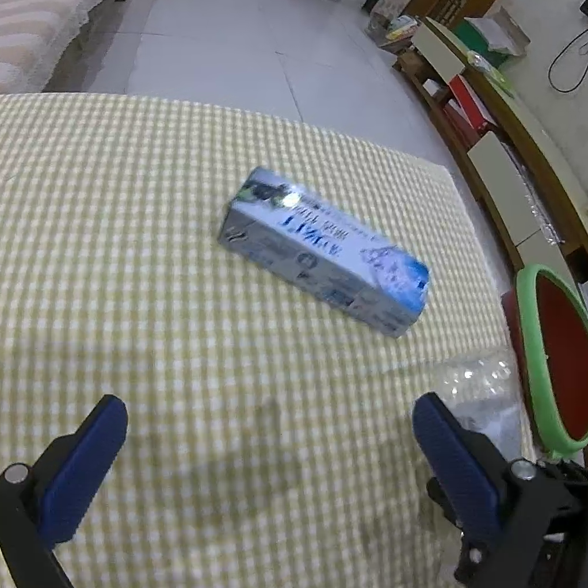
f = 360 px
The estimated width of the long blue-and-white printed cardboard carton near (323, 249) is 6.0 centimetres.
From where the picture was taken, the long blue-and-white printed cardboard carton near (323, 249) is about 20.9 centimetres away.
